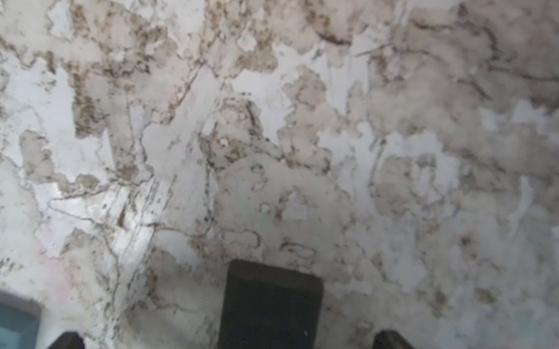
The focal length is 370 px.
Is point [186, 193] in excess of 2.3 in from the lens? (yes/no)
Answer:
yes
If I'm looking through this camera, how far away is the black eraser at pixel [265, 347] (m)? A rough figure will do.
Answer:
0.10 m
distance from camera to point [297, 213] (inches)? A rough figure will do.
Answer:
4 in
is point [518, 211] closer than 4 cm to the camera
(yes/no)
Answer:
no
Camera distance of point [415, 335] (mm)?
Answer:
111 mm
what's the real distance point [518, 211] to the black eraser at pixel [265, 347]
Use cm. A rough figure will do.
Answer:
7 cm
